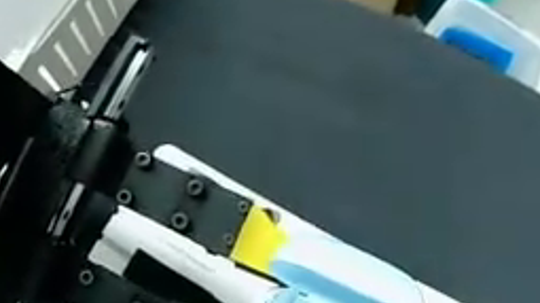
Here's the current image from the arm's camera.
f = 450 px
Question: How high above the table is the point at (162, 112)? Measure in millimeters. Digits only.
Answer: 0

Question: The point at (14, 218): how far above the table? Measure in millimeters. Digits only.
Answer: 162

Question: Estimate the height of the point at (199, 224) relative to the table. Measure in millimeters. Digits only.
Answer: 153

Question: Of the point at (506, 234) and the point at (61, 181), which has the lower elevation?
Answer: point at (506, 234)

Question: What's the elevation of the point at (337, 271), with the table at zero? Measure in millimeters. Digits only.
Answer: 171

